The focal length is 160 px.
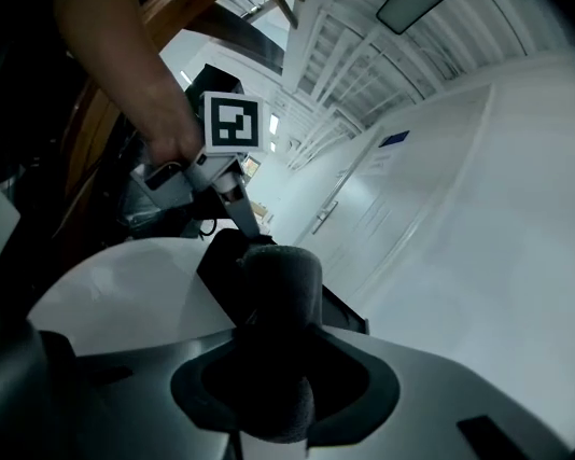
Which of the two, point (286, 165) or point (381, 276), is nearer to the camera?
point (381, 276)

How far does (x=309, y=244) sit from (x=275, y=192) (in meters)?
3.765

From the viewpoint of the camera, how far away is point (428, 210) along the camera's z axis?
0.513 m

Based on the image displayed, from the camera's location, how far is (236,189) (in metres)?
0.192

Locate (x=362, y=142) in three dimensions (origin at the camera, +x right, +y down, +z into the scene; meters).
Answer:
(0.863, -1.024, 1.687)

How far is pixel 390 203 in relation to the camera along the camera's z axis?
741mm

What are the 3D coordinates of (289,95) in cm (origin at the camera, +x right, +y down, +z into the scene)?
(2.9, -223.7, 229.3)

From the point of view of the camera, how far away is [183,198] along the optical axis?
0.172 metres

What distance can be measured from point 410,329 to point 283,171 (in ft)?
16.142

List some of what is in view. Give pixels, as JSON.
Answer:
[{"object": "rolled dark cloth", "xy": [281, 290]}]

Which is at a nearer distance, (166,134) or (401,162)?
(166,134)

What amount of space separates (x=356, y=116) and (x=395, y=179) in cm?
174.8

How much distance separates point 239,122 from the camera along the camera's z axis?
15.0 centimetres

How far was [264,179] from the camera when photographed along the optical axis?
4791mm

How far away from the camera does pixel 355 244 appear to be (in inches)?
31.61

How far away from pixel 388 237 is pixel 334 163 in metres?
1.906

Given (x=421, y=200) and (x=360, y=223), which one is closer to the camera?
(x=421, y=200)

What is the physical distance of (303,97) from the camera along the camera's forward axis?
7.161 ft
